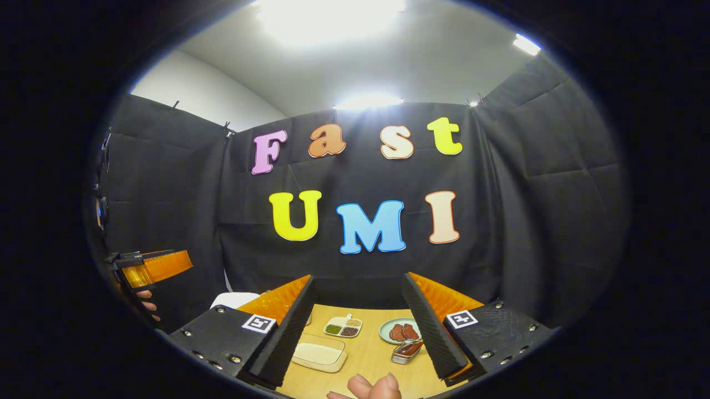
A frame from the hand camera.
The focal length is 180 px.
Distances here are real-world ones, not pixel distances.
How far do you reckon the spot at <255, 144> is from the spot at <304, 229>? Say it as you would aloud. Seventy-six centimetres.
Say the depth of the spot at <298, 230>. Say it as you would aloud. Ninety-four centimetres.
Which is nearest the camera out of the spot at <466, 221> and the spot at <263, 81>? The spot at <466, 221>.
